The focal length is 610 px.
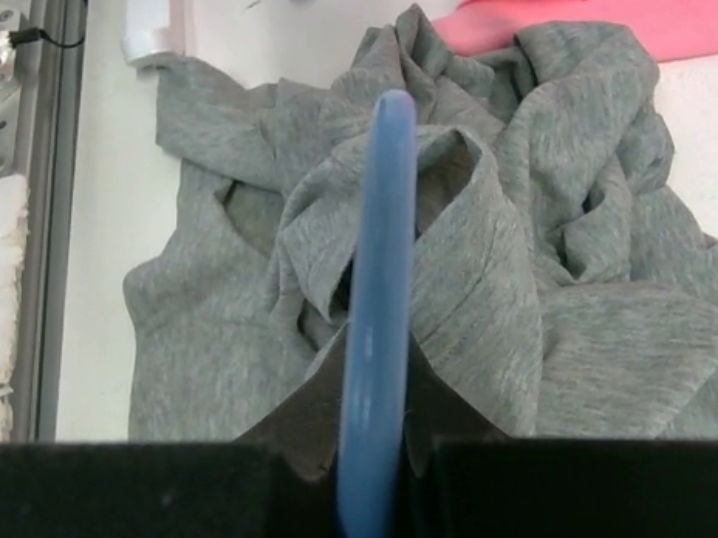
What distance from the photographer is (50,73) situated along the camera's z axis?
0.383 meters

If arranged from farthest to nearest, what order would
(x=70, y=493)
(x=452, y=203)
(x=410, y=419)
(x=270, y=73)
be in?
(x=270, y=73) → (x=452, y=203) → (x=410, y=419) → (x=70, y=493)

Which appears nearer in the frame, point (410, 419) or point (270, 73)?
point (410, 419)

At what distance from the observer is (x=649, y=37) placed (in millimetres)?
303

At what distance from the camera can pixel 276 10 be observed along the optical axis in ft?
1.229

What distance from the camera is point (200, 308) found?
283 mm

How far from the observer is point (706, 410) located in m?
0.179

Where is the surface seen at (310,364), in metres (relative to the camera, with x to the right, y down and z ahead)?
(-0.021, 0.040, 0.263)

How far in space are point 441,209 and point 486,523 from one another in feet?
0.428

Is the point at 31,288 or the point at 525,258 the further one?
the point at 31,288

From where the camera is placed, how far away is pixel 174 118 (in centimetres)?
32.8

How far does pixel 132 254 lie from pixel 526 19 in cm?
23.6

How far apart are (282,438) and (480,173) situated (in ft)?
0.287

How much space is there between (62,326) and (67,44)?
20.4cm

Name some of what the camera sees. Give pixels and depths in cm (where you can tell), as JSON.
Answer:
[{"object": "metal rail", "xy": [73, 105], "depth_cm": 36.9}, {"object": "pale-blue hanger", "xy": [381, 257]}, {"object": "grey shirt", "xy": [582, 127], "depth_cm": 23.3}]

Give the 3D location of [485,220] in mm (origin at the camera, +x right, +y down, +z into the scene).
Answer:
(31, -12, 149)

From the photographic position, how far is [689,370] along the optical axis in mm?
186

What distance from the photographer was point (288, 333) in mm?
269
